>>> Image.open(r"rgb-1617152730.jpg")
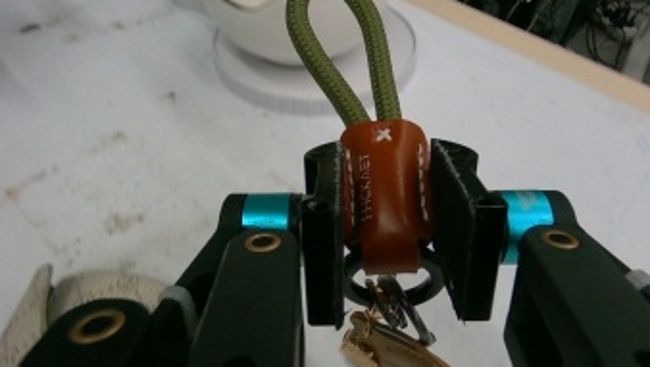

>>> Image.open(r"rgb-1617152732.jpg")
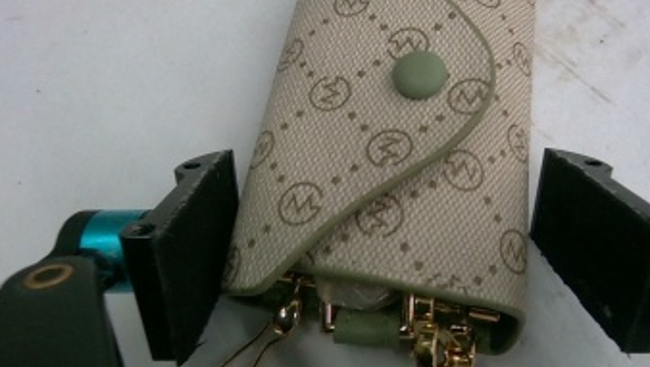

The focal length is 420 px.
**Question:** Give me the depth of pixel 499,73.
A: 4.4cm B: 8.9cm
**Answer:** B

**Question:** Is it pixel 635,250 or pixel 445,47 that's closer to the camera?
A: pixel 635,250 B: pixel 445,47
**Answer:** A

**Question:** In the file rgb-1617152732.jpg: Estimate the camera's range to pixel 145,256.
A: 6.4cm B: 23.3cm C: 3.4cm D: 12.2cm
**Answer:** A

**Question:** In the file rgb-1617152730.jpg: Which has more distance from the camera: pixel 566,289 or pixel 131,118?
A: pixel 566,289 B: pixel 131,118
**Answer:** B

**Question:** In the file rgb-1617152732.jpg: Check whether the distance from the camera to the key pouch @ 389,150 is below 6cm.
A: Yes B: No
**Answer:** B

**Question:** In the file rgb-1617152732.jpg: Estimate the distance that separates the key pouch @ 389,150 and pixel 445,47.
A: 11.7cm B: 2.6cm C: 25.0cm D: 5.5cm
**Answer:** B

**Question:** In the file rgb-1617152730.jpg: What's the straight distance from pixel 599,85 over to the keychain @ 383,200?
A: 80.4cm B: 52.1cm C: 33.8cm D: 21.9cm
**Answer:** C

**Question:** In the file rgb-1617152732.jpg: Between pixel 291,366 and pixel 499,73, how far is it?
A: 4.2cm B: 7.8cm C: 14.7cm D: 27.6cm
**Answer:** B

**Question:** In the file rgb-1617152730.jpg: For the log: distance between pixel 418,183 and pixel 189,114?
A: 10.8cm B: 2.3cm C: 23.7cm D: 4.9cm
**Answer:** C

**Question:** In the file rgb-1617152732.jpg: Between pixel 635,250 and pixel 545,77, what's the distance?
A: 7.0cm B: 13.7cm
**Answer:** A

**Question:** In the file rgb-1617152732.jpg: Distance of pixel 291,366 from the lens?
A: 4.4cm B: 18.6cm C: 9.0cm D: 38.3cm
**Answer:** C

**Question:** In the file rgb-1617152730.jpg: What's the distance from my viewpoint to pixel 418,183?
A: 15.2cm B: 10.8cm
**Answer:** B

